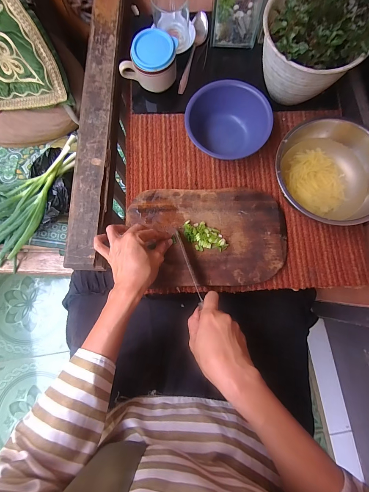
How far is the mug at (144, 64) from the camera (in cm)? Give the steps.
Edges: (169, 34), (141, 86)
Real size: about 11.5 cm
Size in the image = sqrt((169 - 141)^2 + (86 - 34)^2) = 59 px
Focal length: about 250 px
Depth = focal length * real size / size in the image = 250 * 11.5 / 59 = 48.7 cm
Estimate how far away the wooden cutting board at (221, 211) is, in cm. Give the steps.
Edges: (125, 224), (286, 224)
Real size: about 29.2 cm
Size in the image = 286 - 125 = 161 px
Depth = focal length * real size / size in the image = 250 * 29.2 / 161 = 45.3 cm
